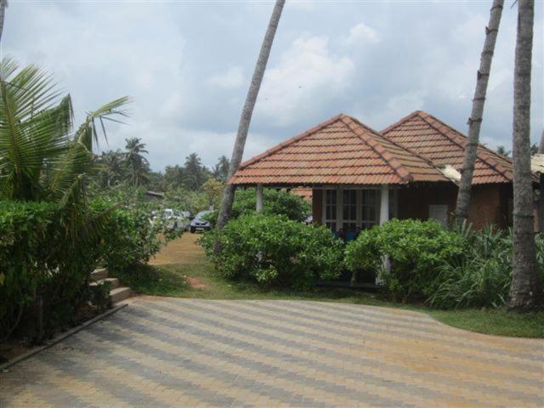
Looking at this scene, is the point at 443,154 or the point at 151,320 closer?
the point at 151,320

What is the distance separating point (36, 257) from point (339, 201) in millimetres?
8097

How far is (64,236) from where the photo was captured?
697 cm

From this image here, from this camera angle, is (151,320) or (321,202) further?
(321,202)

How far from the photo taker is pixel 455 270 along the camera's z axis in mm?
9633

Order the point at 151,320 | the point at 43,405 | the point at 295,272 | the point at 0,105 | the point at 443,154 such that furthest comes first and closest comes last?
the point at 443,154
the point at 295,272
the point at 151,320
the point at 0,105
the point at 43,405

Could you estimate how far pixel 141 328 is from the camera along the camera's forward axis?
7887 millimetres

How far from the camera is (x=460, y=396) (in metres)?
5.30

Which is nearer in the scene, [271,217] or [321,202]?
[271,217]

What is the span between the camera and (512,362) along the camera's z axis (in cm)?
647

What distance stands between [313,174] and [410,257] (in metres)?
3.20

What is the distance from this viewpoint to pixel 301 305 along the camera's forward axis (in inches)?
388

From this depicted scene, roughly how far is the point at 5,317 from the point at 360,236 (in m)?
6.33

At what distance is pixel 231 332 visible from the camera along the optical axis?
7707mm

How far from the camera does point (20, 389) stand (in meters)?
5.32

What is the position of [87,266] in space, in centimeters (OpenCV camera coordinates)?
(-263, 89, 778)

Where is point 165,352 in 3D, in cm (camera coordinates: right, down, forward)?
(-131, 182, 670)

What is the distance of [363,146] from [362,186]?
106cm

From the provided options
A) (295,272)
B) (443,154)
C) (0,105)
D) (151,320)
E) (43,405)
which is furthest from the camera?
(443,154)

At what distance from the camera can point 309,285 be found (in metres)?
11.2

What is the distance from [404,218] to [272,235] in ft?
14.1

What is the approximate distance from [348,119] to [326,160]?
1.97 metres

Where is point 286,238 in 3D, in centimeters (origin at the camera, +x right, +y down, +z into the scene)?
(30, 70, 1105)
